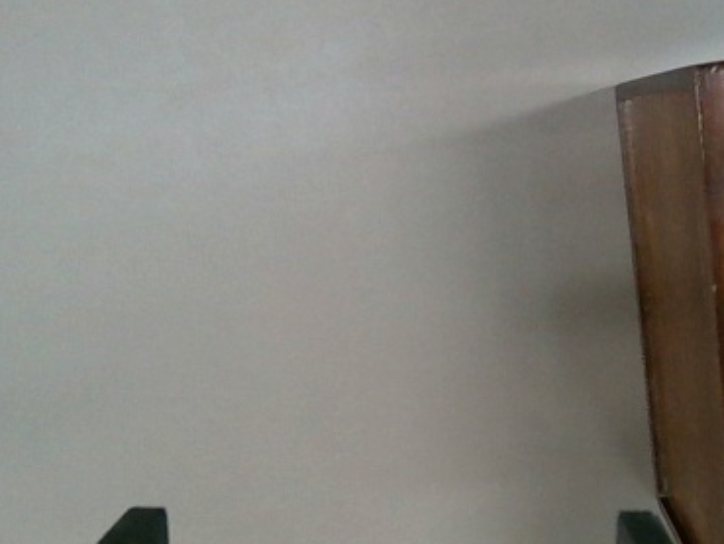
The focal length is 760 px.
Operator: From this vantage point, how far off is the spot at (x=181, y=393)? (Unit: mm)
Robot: 664mm.
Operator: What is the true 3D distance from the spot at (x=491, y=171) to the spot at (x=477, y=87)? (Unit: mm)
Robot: 66mm.
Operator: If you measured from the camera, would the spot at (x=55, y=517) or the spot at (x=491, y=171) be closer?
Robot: The spot at (x=491, y=171).
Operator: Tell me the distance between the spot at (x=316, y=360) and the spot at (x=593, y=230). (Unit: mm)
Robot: 250mm.
